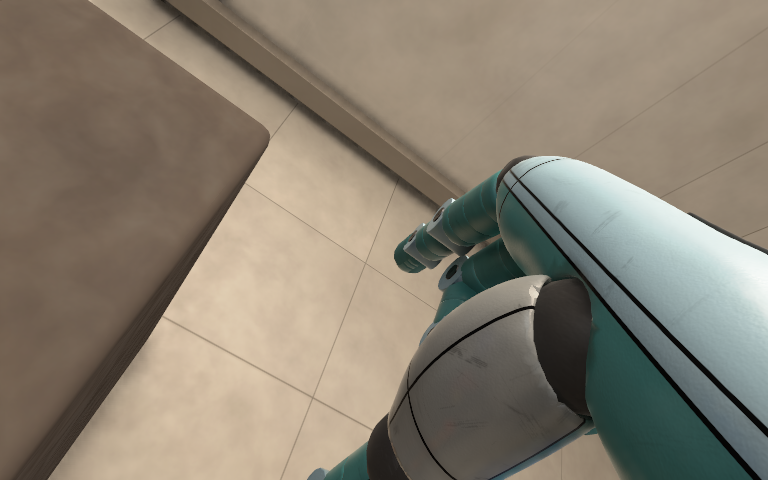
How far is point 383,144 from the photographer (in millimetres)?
1541

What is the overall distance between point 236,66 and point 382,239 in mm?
746

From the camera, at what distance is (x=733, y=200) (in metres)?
1.394

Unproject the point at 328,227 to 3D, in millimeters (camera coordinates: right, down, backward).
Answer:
(-172, -39, -1388)

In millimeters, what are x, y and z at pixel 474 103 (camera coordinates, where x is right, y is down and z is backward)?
(281, -423, -1393)

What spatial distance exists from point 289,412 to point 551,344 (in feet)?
3.564

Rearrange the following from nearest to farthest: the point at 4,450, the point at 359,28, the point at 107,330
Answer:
the point at 4,450 < the point at 107,330 < the point at 359,28

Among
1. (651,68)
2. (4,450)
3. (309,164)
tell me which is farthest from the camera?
(309,164)

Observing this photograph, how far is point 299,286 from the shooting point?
123.5 centimetres

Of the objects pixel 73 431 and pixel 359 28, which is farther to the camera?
pixel 359 28

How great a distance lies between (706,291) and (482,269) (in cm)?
11.3

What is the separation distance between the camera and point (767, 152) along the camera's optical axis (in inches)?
49.72

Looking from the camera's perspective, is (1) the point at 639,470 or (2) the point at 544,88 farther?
(2) the point at 544,88

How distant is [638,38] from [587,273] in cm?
133.2

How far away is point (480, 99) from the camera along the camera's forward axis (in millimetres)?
1378

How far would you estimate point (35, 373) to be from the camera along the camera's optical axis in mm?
265

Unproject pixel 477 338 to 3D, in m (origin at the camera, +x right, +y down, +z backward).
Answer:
(0.019, 0.020, -0.089)

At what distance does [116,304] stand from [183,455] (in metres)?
0.750

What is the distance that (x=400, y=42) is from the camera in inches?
51.88

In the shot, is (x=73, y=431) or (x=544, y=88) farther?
(x=544, y=88)

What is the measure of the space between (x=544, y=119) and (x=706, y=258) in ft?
4.657

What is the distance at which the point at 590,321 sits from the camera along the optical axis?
8.0cm

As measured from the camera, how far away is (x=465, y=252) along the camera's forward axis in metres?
0.193
